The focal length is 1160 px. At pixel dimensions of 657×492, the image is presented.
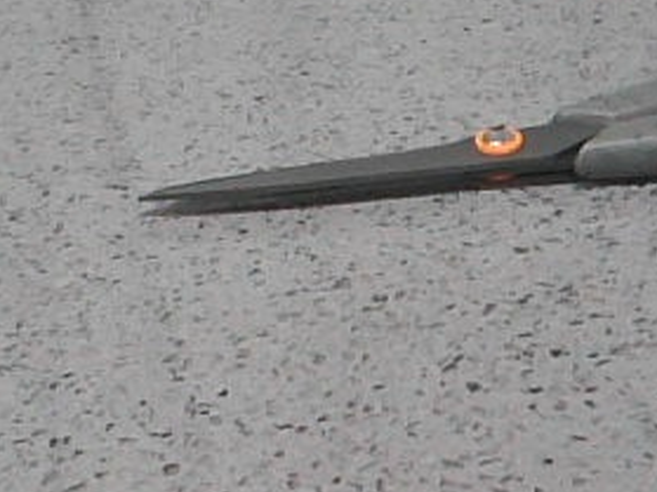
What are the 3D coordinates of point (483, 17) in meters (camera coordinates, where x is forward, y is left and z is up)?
(0.338, -0.045, 0.066)

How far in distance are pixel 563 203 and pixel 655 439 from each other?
3.03 inches

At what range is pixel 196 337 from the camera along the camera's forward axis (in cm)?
22.4

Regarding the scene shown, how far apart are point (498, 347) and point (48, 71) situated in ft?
0.601

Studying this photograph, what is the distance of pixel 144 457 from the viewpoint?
0.645 feet

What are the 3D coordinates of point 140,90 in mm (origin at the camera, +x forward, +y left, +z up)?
(322, 51, 42)

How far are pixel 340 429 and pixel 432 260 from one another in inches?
2.11

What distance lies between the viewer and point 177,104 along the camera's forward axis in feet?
1.025

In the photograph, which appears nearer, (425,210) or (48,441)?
(48,441)

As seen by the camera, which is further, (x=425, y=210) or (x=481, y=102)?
(x=481, y=102)

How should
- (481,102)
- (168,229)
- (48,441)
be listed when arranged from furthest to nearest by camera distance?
(481,102), (168,229), (48,441)

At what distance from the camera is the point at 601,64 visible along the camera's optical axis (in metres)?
0.306

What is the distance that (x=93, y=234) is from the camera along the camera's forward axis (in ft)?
0.855

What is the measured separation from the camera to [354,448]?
193 millimetres

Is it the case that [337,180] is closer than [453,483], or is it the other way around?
[453,483]

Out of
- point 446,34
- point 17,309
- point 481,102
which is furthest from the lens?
point 446,34

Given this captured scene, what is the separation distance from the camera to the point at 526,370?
0.671ft

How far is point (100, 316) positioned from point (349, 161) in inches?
2.79

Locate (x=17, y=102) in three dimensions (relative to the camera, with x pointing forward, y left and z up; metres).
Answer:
(0.323, 0.085, 0.039)

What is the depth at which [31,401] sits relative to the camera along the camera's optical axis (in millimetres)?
214

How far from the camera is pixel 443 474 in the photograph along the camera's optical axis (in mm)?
185

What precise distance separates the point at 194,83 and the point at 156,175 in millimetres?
51

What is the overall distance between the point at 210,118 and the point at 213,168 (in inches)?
1.06
